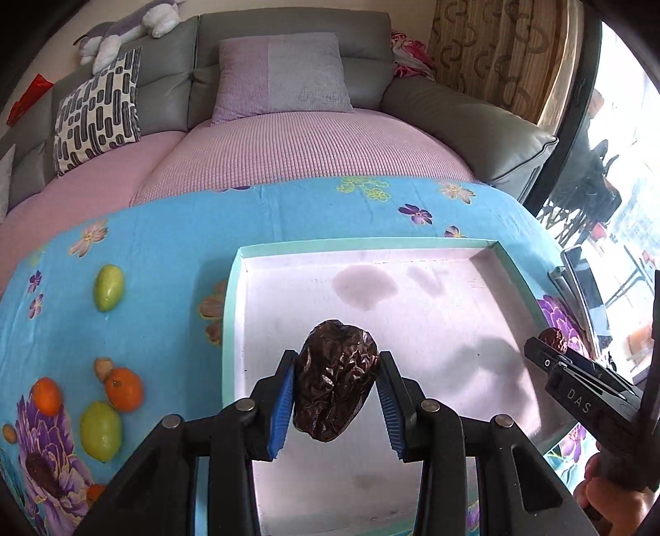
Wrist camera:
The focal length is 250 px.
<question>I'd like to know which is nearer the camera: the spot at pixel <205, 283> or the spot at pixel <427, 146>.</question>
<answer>the spot at pixel <205, 283></answer>
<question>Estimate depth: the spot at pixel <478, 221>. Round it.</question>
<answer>33 cm</answer>
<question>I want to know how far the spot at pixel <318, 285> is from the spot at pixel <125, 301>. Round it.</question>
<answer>20 cm</answer>
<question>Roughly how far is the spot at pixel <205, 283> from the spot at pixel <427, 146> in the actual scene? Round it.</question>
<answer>52 cm</answer>
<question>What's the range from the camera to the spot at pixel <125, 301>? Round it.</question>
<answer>19 cm</answer>
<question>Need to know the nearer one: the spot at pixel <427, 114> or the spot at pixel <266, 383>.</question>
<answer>the spot at pixel <266, 383></answer>
